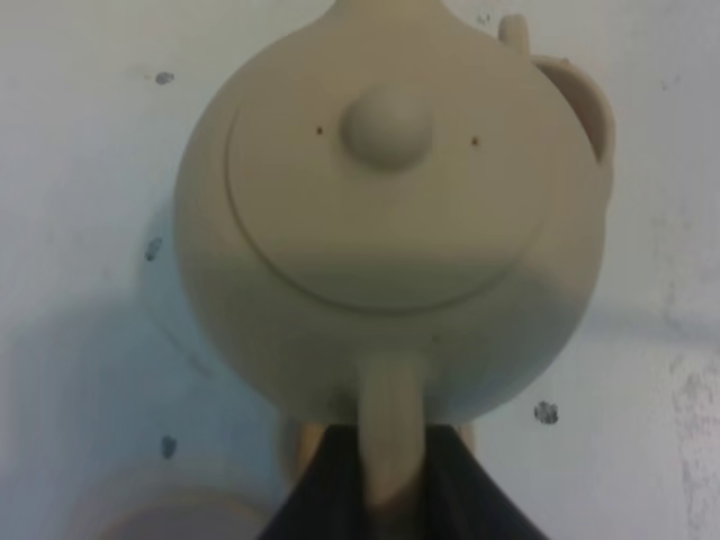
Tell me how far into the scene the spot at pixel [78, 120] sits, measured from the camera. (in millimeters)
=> roughly 281 millimeters
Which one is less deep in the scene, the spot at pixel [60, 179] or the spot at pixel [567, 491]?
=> the spot at pixel [567, 491]
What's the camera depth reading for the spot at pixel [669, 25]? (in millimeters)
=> roughly 259 millimeters
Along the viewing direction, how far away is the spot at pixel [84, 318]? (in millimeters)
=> roughly 268 millimeters
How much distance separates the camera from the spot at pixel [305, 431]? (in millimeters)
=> roughly 248 millimeters
